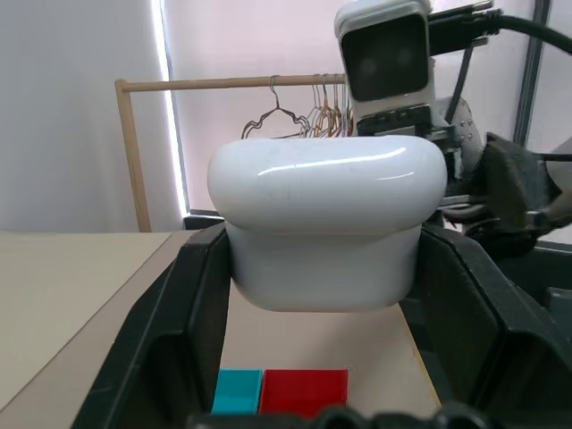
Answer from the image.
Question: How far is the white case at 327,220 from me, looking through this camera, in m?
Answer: about 0.079 m

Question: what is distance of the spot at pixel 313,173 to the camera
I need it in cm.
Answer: about 7.7 cm

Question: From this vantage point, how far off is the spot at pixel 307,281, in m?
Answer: about 0.092 m

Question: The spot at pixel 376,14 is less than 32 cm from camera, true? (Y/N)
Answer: Y

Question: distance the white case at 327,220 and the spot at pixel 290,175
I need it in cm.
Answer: about 1.3 cm

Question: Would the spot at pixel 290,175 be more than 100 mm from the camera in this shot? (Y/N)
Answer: N

